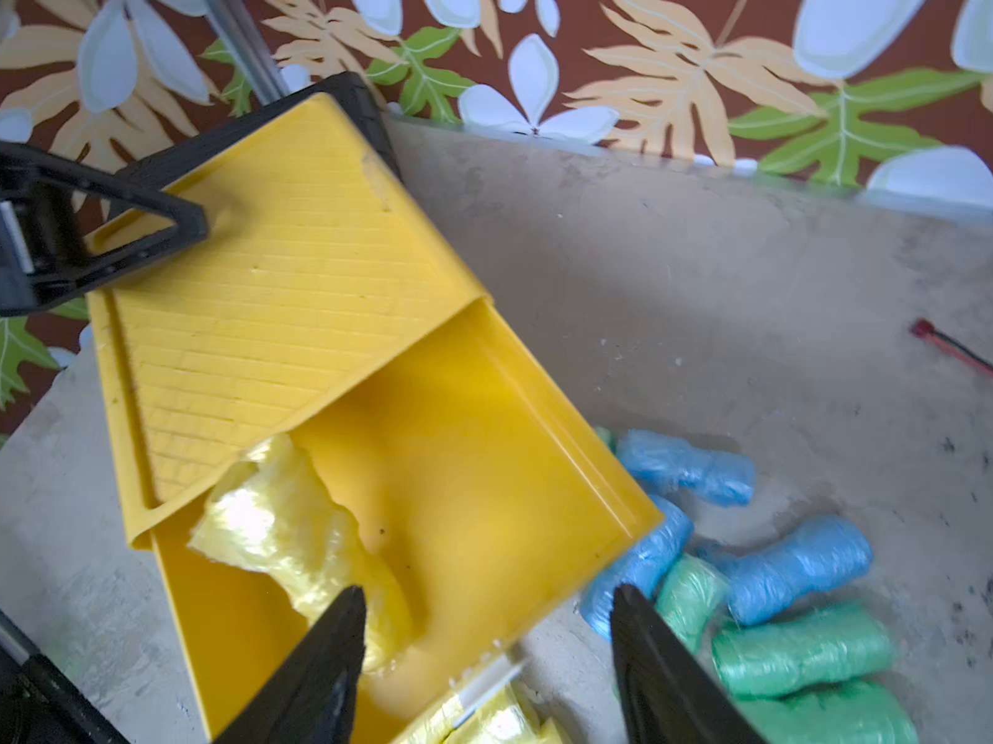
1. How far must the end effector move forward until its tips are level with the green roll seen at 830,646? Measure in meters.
Approximately 0.107 meters.
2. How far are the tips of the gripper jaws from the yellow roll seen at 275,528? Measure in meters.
Approximately 0.094 meters.
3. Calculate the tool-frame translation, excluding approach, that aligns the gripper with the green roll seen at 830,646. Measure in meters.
0.222 meters right; 0.183 meters down.
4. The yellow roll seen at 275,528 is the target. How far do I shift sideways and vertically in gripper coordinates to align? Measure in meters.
0.077 meters left; 0.027 meters down.
